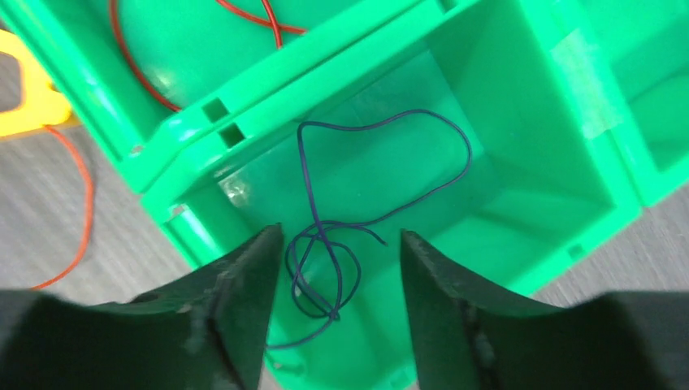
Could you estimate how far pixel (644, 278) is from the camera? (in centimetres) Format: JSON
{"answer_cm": 25.2}
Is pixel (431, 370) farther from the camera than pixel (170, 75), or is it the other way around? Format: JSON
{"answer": "pixel (170, 75)"}
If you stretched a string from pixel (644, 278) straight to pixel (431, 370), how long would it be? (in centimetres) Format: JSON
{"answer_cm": 24.4}
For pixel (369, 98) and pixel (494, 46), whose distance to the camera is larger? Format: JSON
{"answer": "pixel (369, 98)"}
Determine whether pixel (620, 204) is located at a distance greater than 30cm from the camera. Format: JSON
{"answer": false}
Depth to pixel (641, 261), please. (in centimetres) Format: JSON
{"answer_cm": 25.0}
